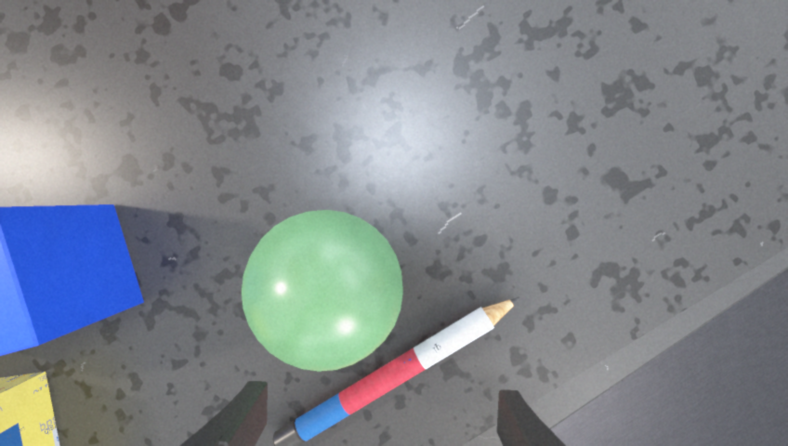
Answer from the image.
Q: Do we move right or left to line up with the ball at (321, 290)?
(A) left (B) right
A: (A) left
Q: How far does the pen at (391, 374) sit to either side of the jaws?
A: 3 millimetres right.
Q: Sideways move to line up with the point at (29, 100), please.
(A) 149 millimetres left (B) 149 millimetres right
A: (A) 149 millimetres left
Q: Which is in closer range of the fingertips, the point at (19, 423) or the point at (259, 123)?
(A) the point at (259, 123) (B) the point at (19, 423)
A: (A) the point at (259, 123)
Q: How much do I need to move up or down, in my own frame, to center the gripper on the ball at (321, 290)?
(A) 40 millimetres up (B) 40 millimetres down
A: (A) 40 millimetres up
